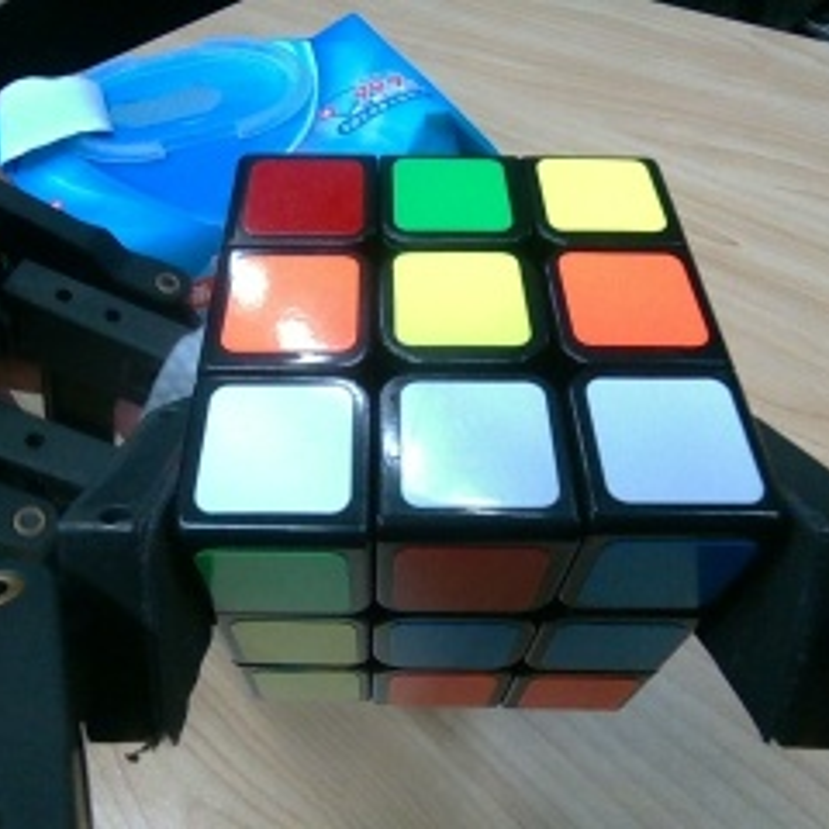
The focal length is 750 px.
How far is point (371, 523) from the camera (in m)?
0.07
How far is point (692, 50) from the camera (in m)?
0.42
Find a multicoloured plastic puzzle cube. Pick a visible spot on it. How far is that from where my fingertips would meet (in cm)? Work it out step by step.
Where the fingertips would meet: pixel (427, 457), depth ≈ 11.2 cm
Multicoloured plastic puzzle cube: pixel (478, 499), depth ≈ 7.1 cm
Forward = object depth − fingertip depth = 7.1 − 11.2 = -4.1 cm
Right of the fingertips ≈ 0.2 cm
Down from the fingertips ≈ 0.2 cm
Distance = √(forward² + right² + down²) = √((-4.1)² + 0.2² + 0.2²) = 4.1 cm
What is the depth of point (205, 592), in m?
0.08
